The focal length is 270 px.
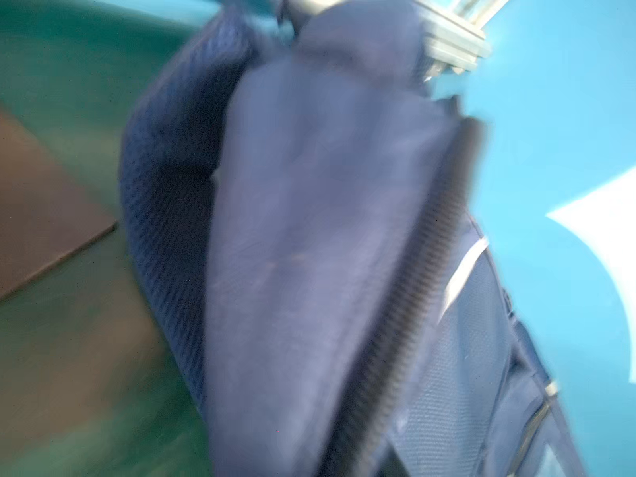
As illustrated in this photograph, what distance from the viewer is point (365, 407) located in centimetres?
6.5

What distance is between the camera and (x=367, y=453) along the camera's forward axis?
6.1cm

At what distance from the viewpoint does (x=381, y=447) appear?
0.061 m

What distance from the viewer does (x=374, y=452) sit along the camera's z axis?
0.199 ft

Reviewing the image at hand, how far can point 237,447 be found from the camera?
0.222 ft

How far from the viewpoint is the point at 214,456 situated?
6.7 centimetres
